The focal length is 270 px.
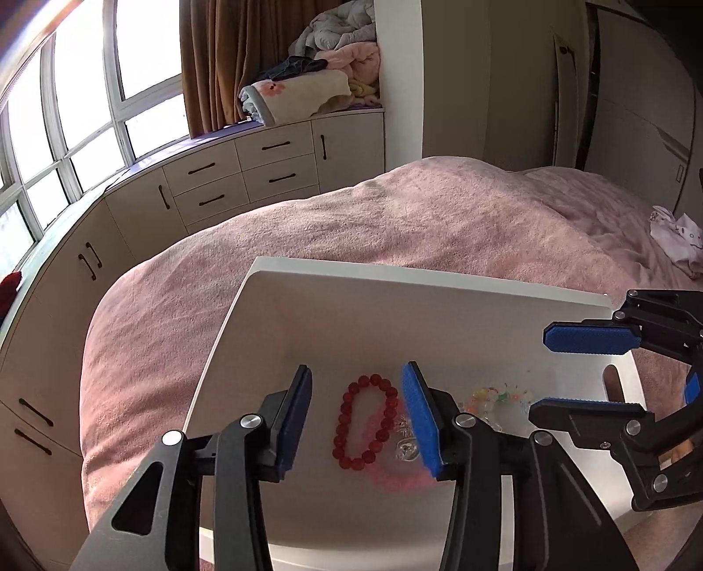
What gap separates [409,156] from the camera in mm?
1090

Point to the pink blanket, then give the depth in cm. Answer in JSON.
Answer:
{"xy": [395, 219], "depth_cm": 35.3}

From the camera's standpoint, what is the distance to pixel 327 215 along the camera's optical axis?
0.363 meters

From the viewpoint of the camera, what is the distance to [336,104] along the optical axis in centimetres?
100.6

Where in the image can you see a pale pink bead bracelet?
[395,481]

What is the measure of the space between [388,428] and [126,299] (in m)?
0.370

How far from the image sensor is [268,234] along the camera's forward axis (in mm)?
339

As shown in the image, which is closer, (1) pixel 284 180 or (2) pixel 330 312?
(2) pixel 330 312

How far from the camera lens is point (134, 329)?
0.248m

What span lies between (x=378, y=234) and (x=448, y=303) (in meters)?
0.190

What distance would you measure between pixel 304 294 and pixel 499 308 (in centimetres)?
13.4

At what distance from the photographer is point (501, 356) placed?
208 millimetres

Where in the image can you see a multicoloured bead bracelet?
(496, 397)

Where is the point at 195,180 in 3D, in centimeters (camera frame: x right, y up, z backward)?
(-73.0, 56.5, -98.8)

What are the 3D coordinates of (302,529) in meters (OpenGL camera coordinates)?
(-0.038, -0.165, -0.143)

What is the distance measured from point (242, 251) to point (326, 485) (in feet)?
0.925

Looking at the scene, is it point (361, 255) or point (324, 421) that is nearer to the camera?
point (324, 421)

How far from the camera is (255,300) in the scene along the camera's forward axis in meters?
0.170

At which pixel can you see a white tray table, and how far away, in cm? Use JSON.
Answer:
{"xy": [395, 307], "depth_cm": 17.8}

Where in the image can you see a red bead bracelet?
(346, 421)

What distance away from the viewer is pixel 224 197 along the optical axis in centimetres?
111.0
